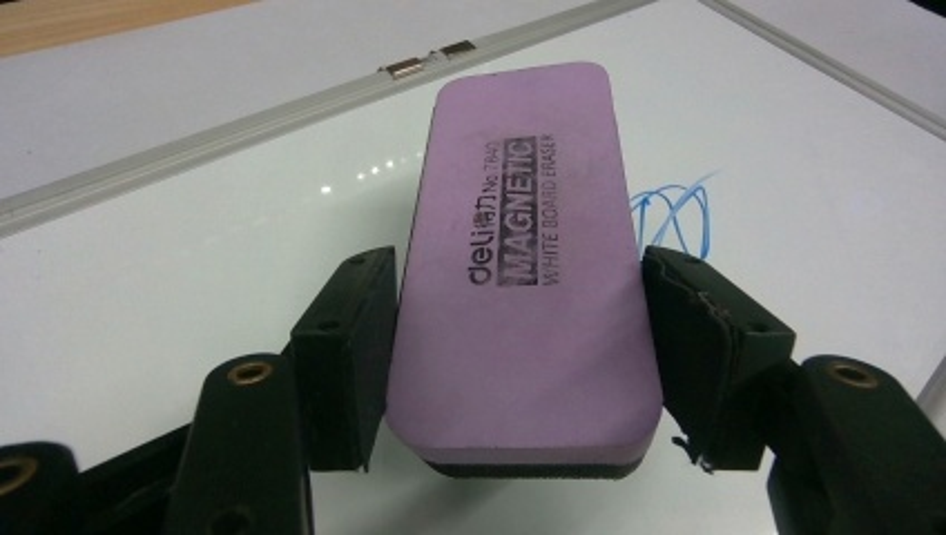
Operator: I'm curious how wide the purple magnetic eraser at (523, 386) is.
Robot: approximately 46mm
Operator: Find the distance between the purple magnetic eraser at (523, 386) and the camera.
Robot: approximately 84mm
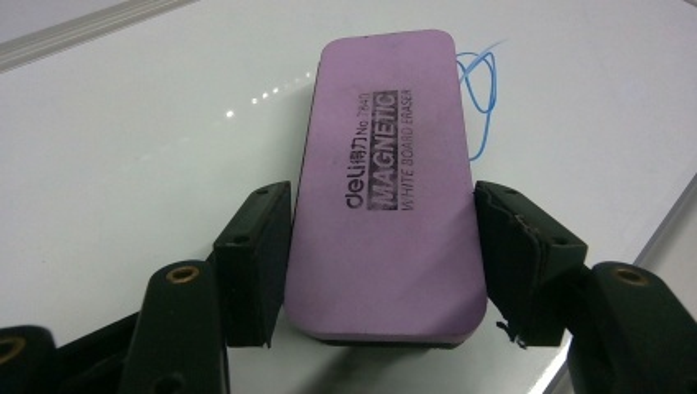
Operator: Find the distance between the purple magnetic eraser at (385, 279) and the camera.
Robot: approximately 86mm
